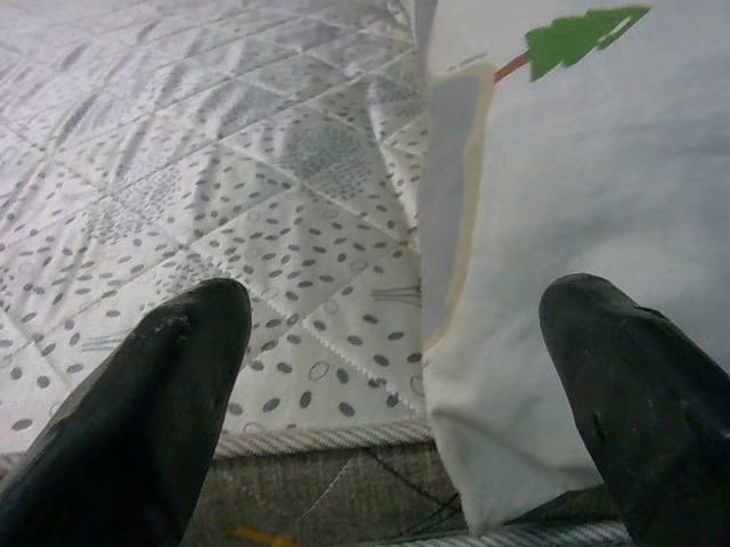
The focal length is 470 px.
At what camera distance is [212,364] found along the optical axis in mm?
81

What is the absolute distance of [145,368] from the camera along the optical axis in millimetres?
64

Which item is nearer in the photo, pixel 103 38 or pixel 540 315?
pixel 540 315

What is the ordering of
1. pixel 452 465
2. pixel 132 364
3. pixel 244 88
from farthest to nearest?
pixel 244 88
pixel 452 465
pixel 132 364

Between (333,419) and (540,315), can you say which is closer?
(540,315)

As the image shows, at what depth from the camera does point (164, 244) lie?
0.989ft

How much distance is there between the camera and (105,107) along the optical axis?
0.454 m

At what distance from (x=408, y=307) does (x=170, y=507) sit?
19.9cm

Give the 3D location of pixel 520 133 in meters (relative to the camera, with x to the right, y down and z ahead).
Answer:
(0.059, -0.054, 0.180)

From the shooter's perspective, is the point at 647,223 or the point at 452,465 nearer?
the point at 647,223

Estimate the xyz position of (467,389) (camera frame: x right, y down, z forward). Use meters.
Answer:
(0.039, 0.046, 0.183)

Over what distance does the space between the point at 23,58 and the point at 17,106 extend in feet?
0.511

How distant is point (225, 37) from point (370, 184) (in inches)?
14.86

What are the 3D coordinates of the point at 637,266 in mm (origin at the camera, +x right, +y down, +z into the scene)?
(91, -3, 156)

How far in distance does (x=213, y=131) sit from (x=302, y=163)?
0.334 ft

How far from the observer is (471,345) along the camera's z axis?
0.607 feet

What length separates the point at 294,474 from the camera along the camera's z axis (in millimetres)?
206

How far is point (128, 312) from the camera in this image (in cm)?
26.1

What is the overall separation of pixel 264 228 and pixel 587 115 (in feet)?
0.684

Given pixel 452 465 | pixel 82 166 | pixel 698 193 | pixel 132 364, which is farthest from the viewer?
pixel 82 166

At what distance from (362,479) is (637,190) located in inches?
6.33

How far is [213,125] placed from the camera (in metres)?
0.414

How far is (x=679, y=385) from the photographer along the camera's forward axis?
6.0 centimetres
